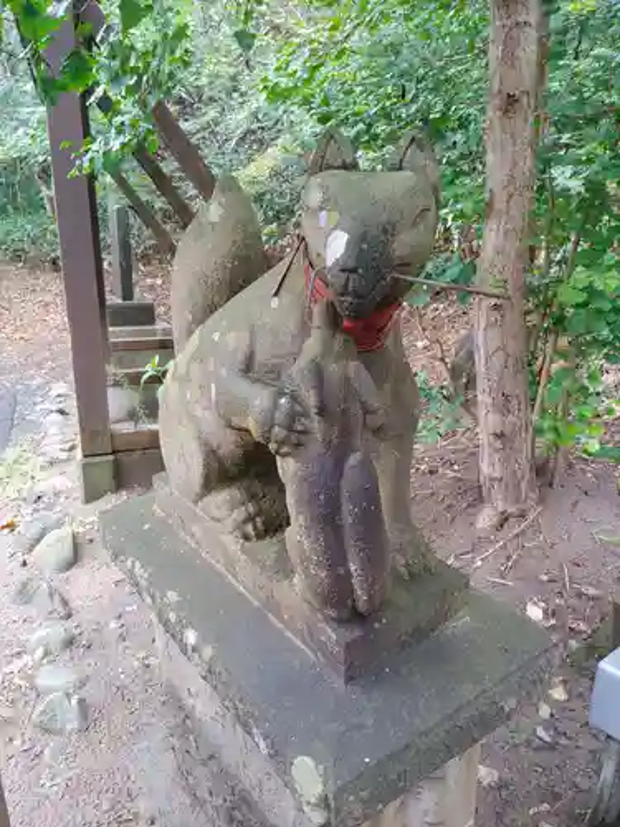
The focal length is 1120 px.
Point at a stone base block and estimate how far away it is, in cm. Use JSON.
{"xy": [306, 621], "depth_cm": 165.7}
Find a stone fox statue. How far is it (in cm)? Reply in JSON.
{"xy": [273, 333], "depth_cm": 165.5}
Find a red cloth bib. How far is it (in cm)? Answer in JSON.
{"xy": [356, 328], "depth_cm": 154.3}
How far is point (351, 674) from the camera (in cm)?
161.6
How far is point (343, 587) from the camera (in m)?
1.571
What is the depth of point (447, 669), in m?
1.662
